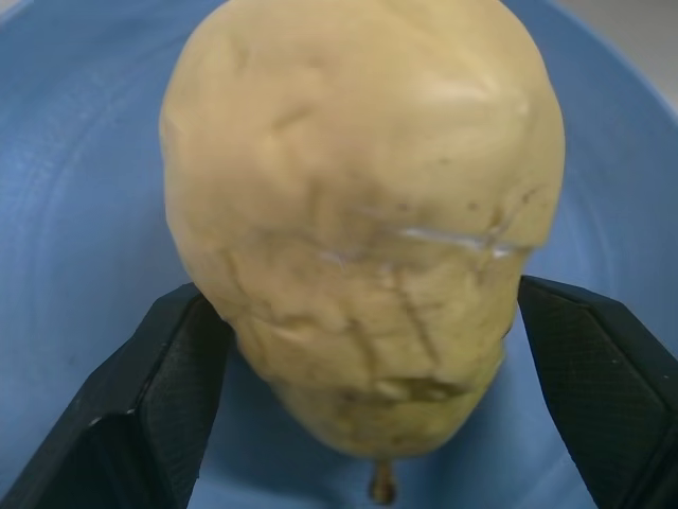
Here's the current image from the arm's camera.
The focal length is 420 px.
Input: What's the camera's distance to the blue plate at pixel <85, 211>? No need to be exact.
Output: 0.11 metres
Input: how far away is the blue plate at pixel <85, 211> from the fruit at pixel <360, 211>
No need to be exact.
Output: 0.08 metres
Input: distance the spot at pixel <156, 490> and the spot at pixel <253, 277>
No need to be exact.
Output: 0.04 metres
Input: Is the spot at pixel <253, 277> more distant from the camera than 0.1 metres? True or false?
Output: false
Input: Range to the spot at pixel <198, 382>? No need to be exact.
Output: 0.07 metres
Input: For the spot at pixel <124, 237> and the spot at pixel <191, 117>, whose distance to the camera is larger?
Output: the spot at pixel <124, 237>
